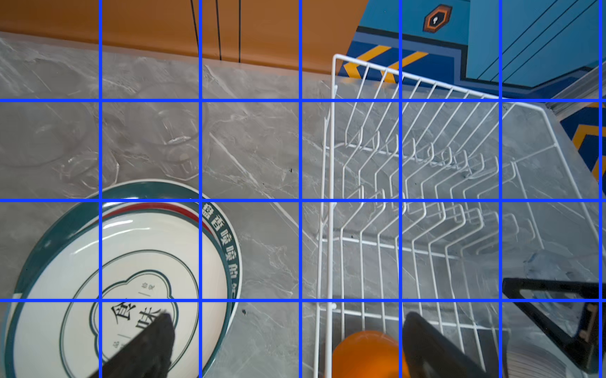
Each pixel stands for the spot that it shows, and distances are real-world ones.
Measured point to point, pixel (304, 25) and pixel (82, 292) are 46.2 centimetres apart.
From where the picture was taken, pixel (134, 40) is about 39.6 centimetres away.
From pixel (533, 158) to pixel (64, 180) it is 80.6 centimetres.
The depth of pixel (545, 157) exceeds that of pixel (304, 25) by 11.3 centimetres.
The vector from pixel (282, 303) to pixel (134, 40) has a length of 47.4 centimetres.
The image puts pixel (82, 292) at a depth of 21.3 centimetres.
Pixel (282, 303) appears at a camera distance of 28.3 centimetres.
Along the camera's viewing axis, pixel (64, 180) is 27.6 centimetres out.
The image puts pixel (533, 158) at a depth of 51.4 centimetres.
